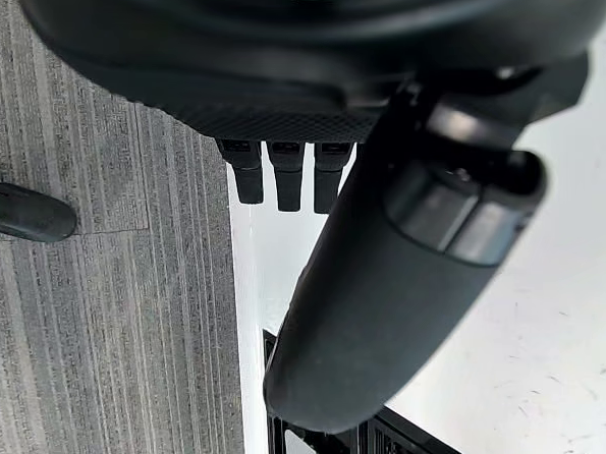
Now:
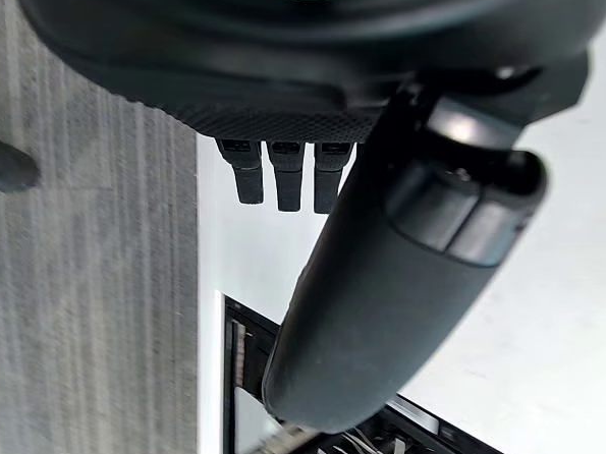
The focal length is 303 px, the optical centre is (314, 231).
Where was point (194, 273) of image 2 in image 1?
[231, 304]
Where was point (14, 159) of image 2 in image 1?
[53, 209]
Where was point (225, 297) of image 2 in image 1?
[264, 331]
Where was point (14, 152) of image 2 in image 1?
[53, 202]
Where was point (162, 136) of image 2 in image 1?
[193, 171]
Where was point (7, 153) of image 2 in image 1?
[46, 204]
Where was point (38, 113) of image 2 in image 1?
[73, 161]
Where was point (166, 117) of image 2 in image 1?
[196, 151]
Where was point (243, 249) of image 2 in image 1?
[283, 283]
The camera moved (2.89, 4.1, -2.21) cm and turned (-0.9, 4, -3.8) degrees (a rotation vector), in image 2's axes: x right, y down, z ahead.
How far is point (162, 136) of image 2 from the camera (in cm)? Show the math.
Same point in image 1: (193, 171)
Lens distortion: small
Without the rotation = (193, 171) rotated by (0.9, -4, 3.8) degrees = (172, 155)
Shift in y = 155 - 136 = 19 px
Pixels from centre = 155 - 231 = -76 px
Depth = (focal length * move down - pixels from centre * move ahead) / shift = (303 * 4.1 - (-76) * (-2.21)) / 19 = (1242.3 - 167.96) / 19 = 1074.34 / 19 = 56.5 cm
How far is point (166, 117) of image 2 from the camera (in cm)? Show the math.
Same point in image 1: (196, 151)
Lens distortion: small
Without the rotation = (196, 151) rotated by (0.9, -4, 3.8) degrees = (176, 135)
Shift in y = 135 - 117 = 18 px
Pixels from centre = 135 - 231 = -96 px
Depth = (focal length * move down - pixels from centre * move ahead) / shift = (303 * 4.1 - (-96) * (-2.21)) / 18 = (1242.3 - 212.16) / 18 = 1030.14 / 18 = 57.2 cm
